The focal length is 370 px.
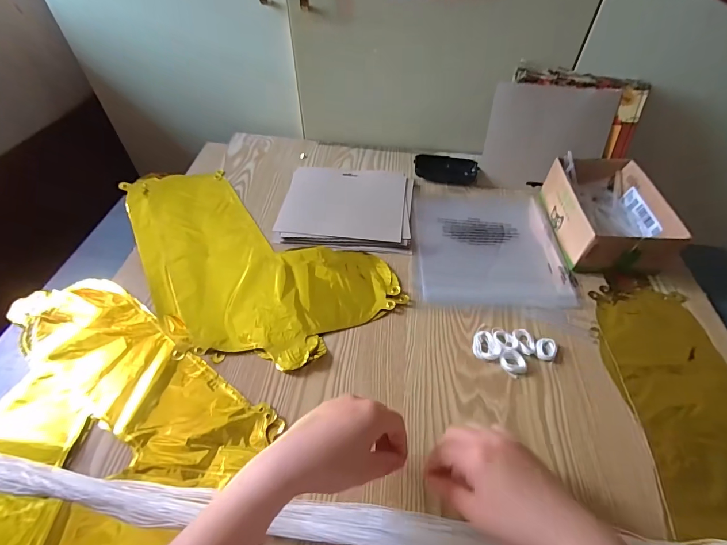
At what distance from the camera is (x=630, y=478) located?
355mm

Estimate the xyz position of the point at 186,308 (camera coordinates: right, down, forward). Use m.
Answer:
(-0.225, 0.046, 0.468)

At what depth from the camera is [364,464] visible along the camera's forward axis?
0.28 metres

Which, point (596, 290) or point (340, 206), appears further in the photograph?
point (340, 206)

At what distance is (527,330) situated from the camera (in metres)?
0.46

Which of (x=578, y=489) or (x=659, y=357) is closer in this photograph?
(x=578, y=489)

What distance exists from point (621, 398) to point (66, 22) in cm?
115.5

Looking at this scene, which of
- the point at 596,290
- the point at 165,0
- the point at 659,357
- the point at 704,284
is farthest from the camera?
the point at 165,0

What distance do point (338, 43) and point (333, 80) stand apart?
6.0 centimetres

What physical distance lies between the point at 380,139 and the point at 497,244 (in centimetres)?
33.8

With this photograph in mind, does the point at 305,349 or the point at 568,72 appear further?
the point at 568,72

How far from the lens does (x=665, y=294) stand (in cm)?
50.2

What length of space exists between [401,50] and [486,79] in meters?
0.17

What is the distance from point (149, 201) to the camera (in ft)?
1.97

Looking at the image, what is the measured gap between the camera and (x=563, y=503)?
0.833ft

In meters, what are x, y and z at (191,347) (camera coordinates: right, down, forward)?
(-0.202, 0.088, 0.432)

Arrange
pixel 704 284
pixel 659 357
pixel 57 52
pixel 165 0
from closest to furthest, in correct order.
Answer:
pixel 659 357 → pixel 704 284 → pixel 165 0 → pixel 57 52

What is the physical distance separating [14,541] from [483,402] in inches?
17.61

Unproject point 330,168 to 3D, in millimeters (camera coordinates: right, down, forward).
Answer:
(-61, -190, 674)

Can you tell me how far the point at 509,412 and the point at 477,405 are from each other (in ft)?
0.11

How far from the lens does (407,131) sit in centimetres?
74.7

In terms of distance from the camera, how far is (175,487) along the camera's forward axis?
1.111ft

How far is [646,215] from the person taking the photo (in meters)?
0.55
